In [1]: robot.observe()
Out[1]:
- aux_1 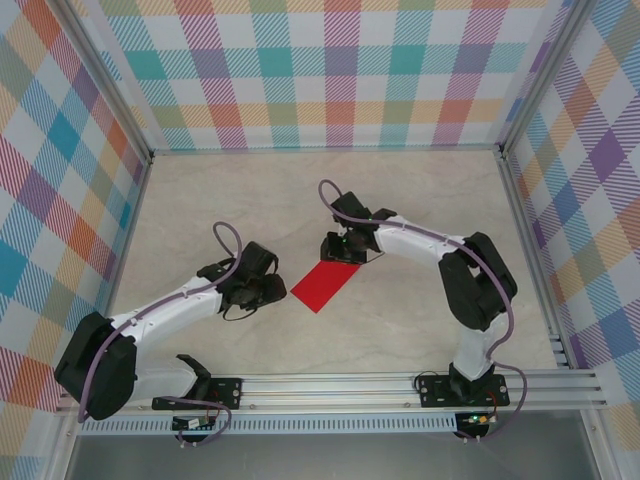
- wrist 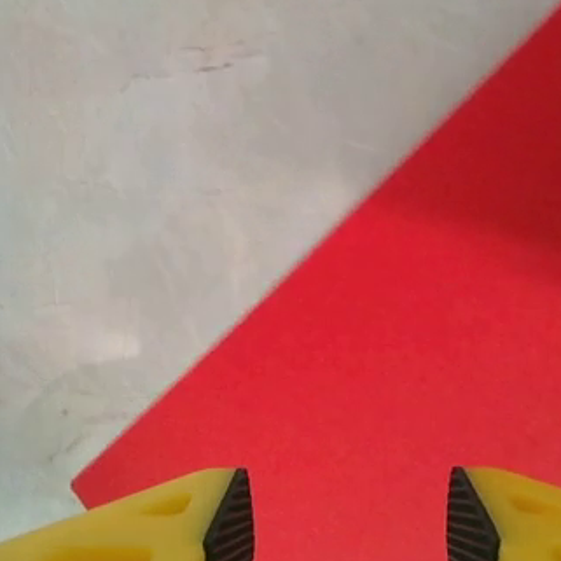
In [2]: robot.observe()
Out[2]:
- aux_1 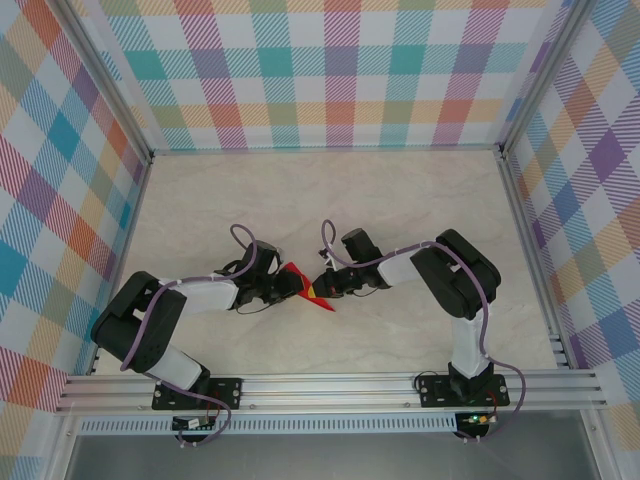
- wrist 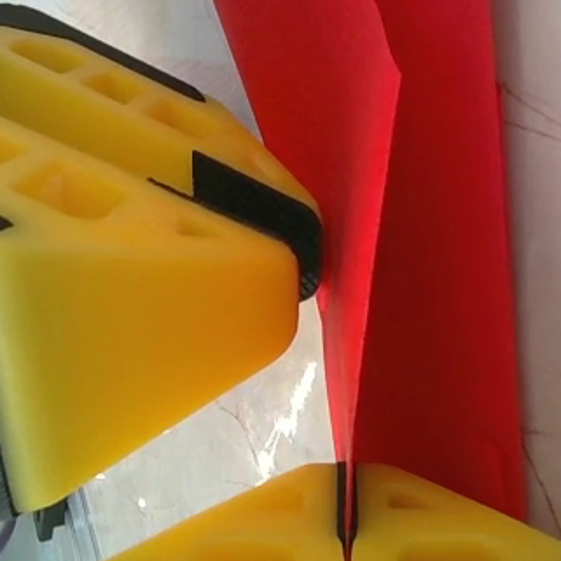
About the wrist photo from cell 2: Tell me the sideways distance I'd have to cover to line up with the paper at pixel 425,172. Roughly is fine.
9 mm to the right.

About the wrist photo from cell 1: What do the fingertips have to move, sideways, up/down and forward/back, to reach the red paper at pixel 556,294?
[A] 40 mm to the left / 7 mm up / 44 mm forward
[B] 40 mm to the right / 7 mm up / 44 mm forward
[B] 40 mm to the right / 7 mm up / 44 mm forward

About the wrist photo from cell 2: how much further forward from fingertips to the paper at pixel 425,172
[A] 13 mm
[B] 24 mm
[A] 13 mm

